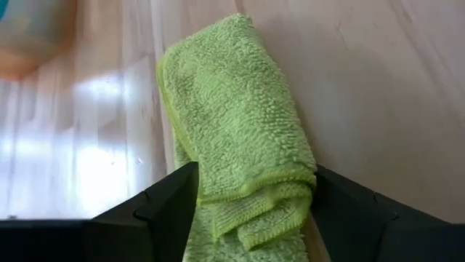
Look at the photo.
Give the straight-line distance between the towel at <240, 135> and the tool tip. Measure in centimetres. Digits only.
2.0
